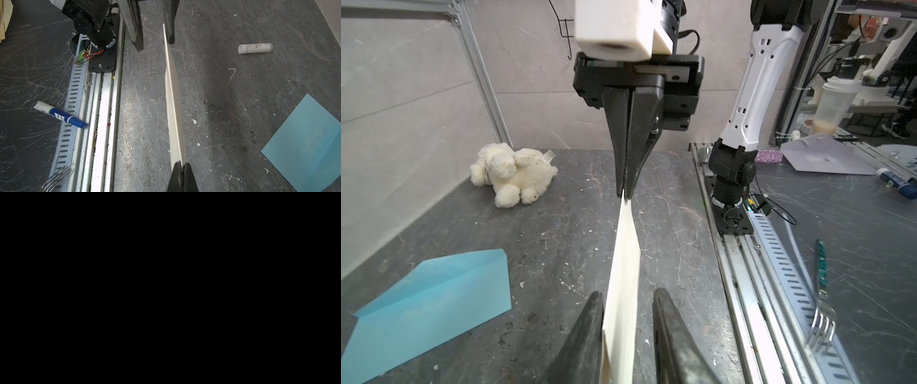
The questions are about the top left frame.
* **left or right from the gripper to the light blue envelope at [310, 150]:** right
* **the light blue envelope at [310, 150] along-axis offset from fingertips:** 171 millimeters
